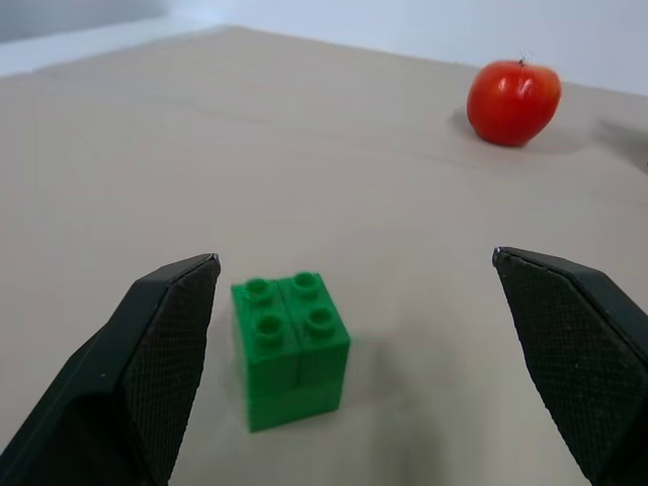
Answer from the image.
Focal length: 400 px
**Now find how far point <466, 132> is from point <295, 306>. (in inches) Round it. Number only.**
12

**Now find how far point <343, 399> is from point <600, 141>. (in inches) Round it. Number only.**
15

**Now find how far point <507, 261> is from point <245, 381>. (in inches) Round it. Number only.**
3

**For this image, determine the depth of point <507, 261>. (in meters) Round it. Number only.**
0.10

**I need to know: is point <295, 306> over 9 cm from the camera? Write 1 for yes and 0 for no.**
1

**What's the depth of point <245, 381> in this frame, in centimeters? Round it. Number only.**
13

